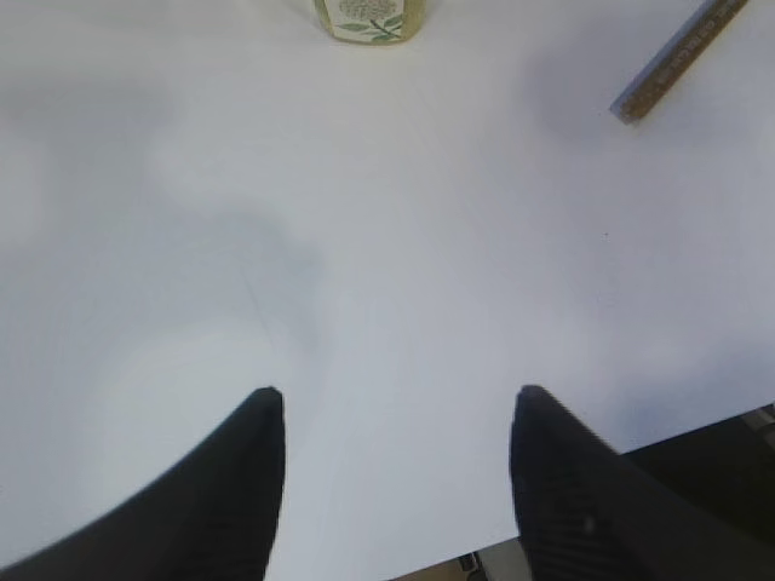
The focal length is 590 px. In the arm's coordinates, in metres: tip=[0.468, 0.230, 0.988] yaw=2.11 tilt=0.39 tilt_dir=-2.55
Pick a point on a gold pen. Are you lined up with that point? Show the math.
Gold pen: pixel (677, 58)
Spot straight below the gripper: (401, 337)
Gap right in the picture ~ 0.149 m
Gap up in the picture ~ 0.155 m
Picture right, in the arm's axes = (cos(yaw), sin(yaw)) = (cos(2.11), sin(2.11)) = (-0.513, 0.858)
Picture up, in the arm's axes = (-sin(yaw), cos(yaw)) = (-0.858, -0.513)
Move = gap right * picture right + gap up * picture up = 0.149 * (-0.513, 0.858) + 0.155 * (-0.858, -0.513) = (-0.209, 0.048) m
Target = tip + move = (0.468, 0.230) + (-0.209, 0.048) = (0.259, 0.278) m
Distance to move = sqrt((-0.209)**2 + 0.048**2) = 0.214 m
Lined up (within 0.02 m)? 0.214 >= 0.02, so no
